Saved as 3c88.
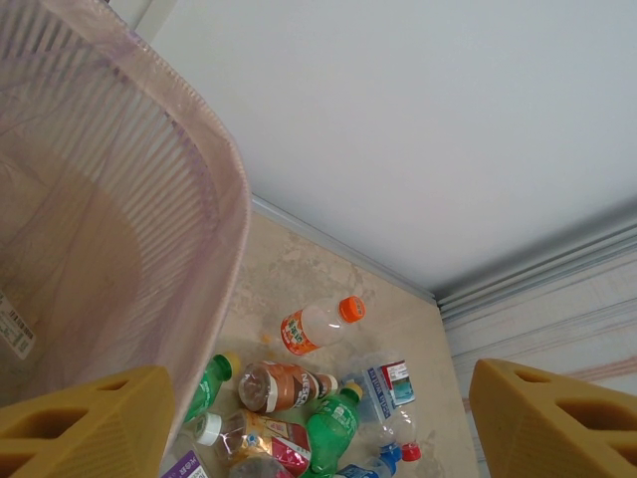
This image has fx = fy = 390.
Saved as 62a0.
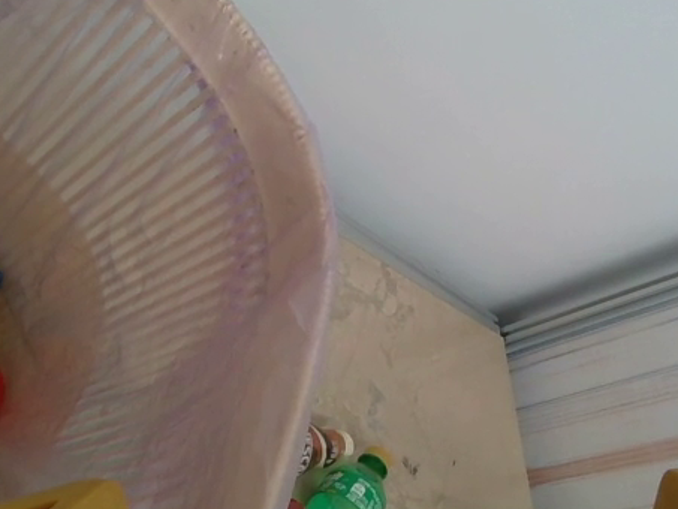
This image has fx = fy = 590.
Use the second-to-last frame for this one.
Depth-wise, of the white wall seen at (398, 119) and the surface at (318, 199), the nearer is the white wall seen at (398, 119).
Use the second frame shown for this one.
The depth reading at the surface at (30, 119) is 21.3 cm.
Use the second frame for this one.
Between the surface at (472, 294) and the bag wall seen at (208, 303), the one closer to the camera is the bag wall seen at (208, 303).
